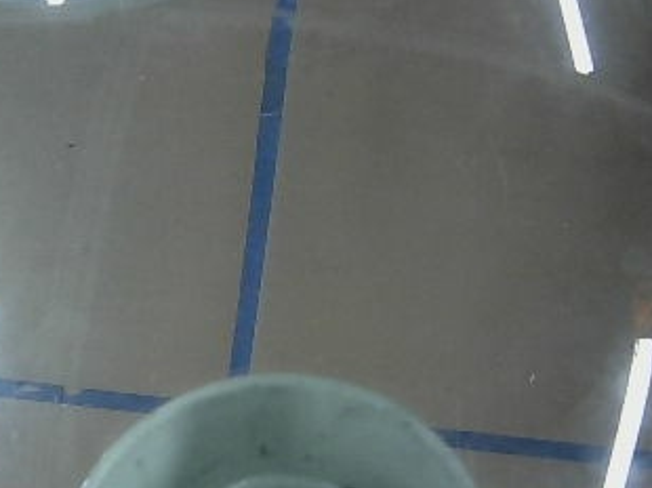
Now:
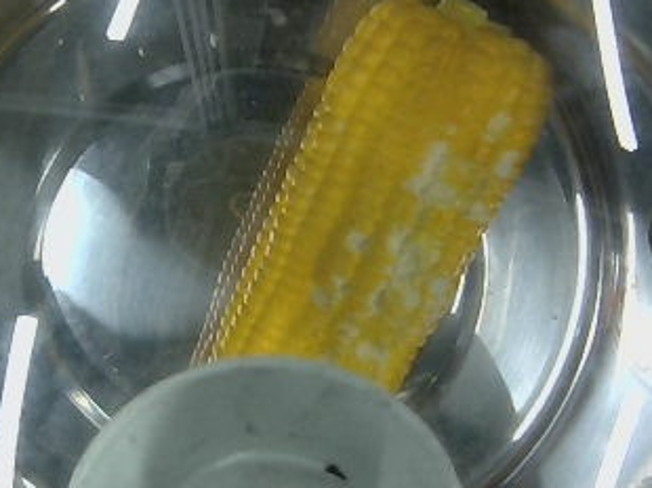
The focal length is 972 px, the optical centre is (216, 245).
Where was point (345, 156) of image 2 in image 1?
out of view
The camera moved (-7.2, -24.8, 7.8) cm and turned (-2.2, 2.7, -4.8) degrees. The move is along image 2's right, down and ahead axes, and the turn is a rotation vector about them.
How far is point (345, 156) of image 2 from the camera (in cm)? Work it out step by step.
In image 1: out of view, so can't triangulate
Depth ≈ 22.7 cm
